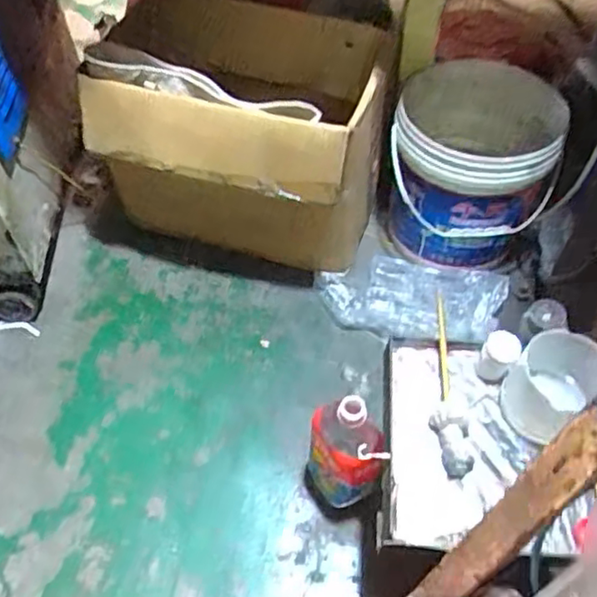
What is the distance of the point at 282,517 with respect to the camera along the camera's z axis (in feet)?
2.908

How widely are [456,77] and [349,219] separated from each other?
297 millimetres

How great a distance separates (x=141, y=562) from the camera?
847 mm

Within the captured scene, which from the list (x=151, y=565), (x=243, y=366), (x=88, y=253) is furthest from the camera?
(x=88, y=253)

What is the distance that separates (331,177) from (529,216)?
1.185 ft

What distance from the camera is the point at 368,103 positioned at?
0.910 m

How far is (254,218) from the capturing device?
3.501ft

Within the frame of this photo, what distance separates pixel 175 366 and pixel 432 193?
496 mm

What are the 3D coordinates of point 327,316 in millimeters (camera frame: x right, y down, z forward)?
(50, 31, 1100)

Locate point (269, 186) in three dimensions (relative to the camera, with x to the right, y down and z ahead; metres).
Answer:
(-0.042, -0.162, 0.917)

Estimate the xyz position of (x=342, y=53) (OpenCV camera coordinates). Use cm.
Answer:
(7.2, -40.4, 104.8)

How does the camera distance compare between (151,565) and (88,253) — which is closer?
(151,565)

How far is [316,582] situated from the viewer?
0.834 meters

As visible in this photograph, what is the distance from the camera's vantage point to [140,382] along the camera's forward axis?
3.303 feet

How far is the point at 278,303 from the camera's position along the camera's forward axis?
3.664 feet

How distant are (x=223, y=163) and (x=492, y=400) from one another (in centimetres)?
49.8

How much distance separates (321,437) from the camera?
78.0 centimetres

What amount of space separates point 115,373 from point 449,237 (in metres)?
0.591

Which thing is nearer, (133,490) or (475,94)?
(133,490)

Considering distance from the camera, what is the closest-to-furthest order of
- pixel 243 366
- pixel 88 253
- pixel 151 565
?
pixel 151 565, pixel 243 366, pixel 88 253

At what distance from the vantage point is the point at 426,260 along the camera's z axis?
3.731 feet

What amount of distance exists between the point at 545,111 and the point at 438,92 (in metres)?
0.186
